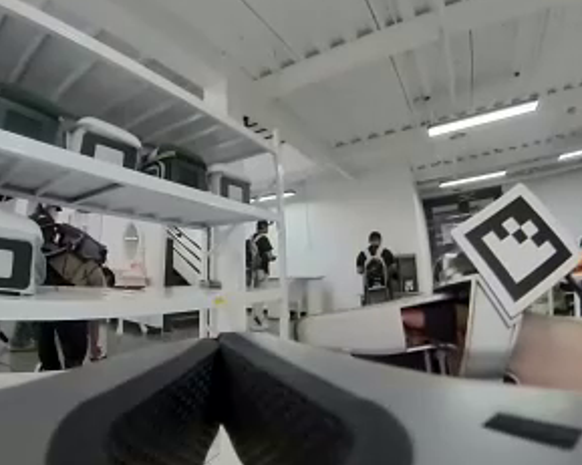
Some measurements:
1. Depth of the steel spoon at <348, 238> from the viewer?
I can't tell, because I don't see any steel spoon.
2. What's the spatial distance between the white shelving rack at <9, 164> and point <425, 51>?
Looks like 9.7 feet.
3. Estimate the camera's range to point <75, 311>.
It's roughly 2.1 feet from the lens.
